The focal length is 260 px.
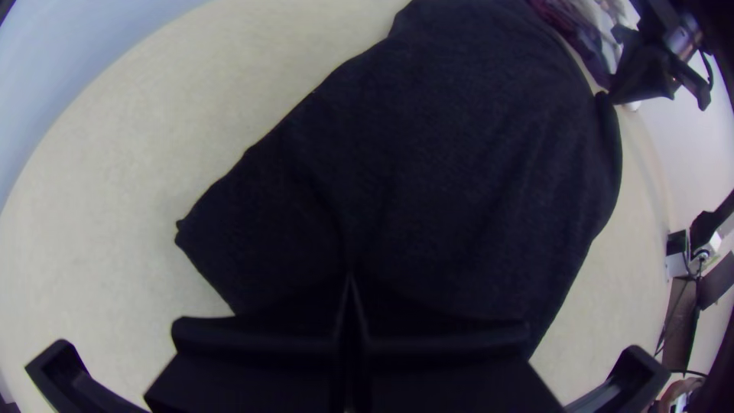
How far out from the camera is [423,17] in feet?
0.459

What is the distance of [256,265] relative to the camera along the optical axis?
0.094 m

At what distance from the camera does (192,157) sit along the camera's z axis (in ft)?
0.331

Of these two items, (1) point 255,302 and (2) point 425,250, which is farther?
(2) point 425,250

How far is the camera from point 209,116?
10.5cm

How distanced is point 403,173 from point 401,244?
0.031 m

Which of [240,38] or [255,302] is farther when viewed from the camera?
[240,38]

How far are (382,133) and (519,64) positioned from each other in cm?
14.8

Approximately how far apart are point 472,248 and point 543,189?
2.74 inches

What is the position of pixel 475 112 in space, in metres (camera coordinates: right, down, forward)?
(0.073, -0.057, 0.132)

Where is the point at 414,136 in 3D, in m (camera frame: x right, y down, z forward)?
(0.031, -0.036, 0.120)

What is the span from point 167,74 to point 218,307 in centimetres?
12.5

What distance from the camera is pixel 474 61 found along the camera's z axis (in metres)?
0.142

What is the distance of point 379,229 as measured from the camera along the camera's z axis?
10.8 centimetres

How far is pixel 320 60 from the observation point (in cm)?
12.0

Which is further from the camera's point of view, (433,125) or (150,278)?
(433,125)

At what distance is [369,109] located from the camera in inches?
4.65

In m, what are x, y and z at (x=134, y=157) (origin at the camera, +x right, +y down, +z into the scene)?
(-0.105, -0.026, 0.096)

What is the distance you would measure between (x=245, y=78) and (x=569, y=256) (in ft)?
0.686

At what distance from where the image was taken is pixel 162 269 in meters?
0.090
